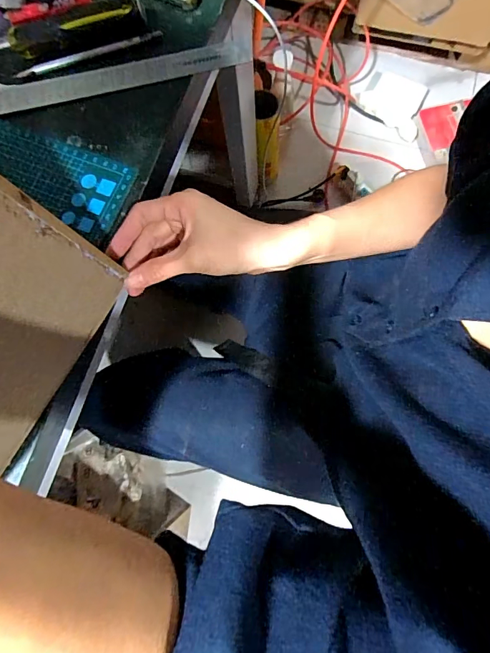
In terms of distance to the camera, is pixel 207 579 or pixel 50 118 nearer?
pixel 207 579

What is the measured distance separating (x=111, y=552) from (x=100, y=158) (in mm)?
300

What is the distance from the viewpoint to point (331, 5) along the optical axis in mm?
999

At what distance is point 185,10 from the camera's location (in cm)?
35.3

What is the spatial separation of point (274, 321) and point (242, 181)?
0.54 meters

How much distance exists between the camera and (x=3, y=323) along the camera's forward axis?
0.22m

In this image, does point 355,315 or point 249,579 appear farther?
point 355,315

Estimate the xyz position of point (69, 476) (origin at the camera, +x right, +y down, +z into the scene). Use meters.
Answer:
(-0.382, 0.309, 0.975)

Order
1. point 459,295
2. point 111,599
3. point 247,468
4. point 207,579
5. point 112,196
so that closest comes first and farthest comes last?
point 111,599 → point 207,579 → point 459,295 → point 112,196 → point 247,468

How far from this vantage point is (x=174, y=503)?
1.07m

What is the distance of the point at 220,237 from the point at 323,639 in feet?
0.78

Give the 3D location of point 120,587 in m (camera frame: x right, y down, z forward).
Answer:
(-0.046, 0.095, 0.174)

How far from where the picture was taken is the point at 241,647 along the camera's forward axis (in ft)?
0.58

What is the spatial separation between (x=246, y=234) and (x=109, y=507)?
85.6cm

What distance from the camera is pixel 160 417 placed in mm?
509

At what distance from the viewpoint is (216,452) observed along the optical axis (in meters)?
0.51

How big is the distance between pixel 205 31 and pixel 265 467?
493mm

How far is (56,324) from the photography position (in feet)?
0.87

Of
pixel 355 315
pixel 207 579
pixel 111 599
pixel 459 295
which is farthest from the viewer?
pixel 355 315

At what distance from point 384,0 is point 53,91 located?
91.1 centimetres

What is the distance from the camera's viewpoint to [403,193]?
35.6 cm

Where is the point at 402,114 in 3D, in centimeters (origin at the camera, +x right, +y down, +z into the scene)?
(48.5, -66.1, 109.1)

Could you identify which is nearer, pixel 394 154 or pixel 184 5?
pixel 184 5
